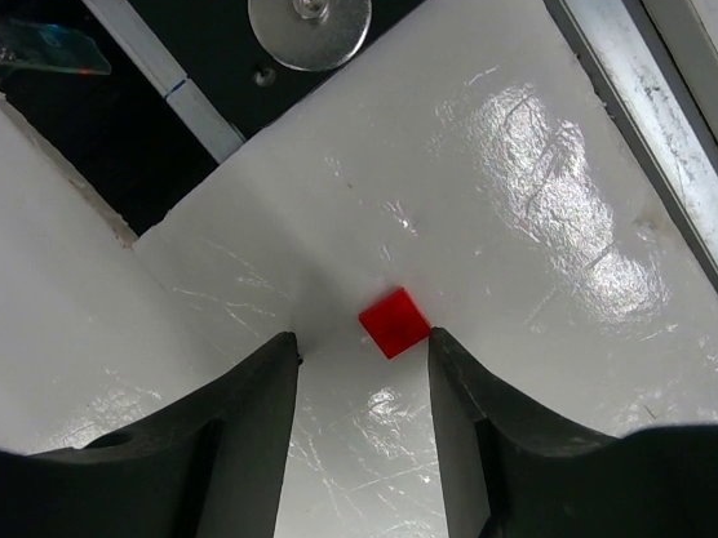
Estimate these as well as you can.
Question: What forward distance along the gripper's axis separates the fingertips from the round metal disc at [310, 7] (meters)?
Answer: 0.049 meters along the approach axis.

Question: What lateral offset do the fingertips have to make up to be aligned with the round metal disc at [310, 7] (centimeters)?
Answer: 1.2 centimeters left to line up with the round metal disc at [310, 7].

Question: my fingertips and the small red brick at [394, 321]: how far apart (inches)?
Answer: roughly 0.4 inches

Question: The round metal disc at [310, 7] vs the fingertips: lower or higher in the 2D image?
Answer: The round metal disc at [310, 7] is higher in the 2D image.

